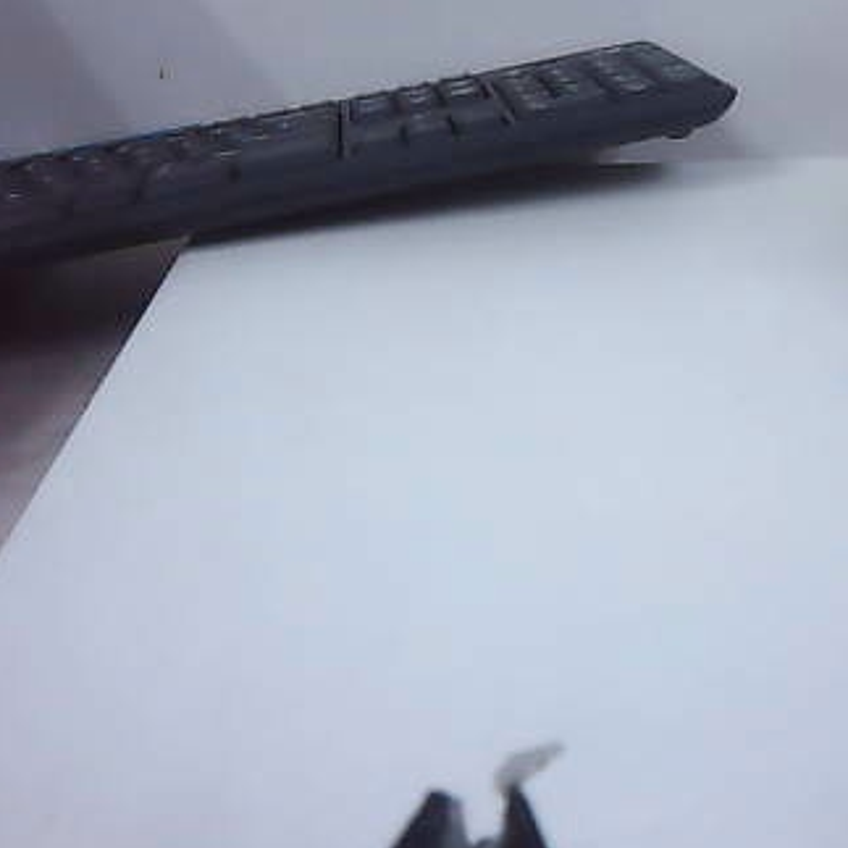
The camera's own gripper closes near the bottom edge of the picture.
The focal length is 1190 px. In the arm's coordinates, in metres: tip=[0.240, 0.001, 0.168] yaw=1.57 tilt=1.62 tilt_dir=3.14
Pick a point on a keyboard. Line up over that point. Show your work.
Keyboard: at (240, 171)
Going straight down, the gripper lands: below the picture
Error right in the picture ≈ -0.124 m
Error up in the picture ≈ 0.347 m
Picture right, in the arm's axes = (cos(yaw), sin(yaw)) = (cos(1.57), sin(1.57)) = (0.001, 1.000)
Picture up, in the arm's axes = (-sin(yaw), cos(yaw)) = (-1.000, 0.001)
Move = error right × picture right + error up × picture up = -0.124 × (0.001, 1.000) + 0.347 × (-1.000, 0.001) = (-0.347, -0.124) m
New position = tip + move = (0.240, 0.001) + (-0.347, -0.124) = (-0.107, -0.123) m
Distance to move = √((-0.347)² + (-0.124)²) = 0.368 m
Already lined up (within 0.02 m)? 0.368 ≥ 0.02, so no
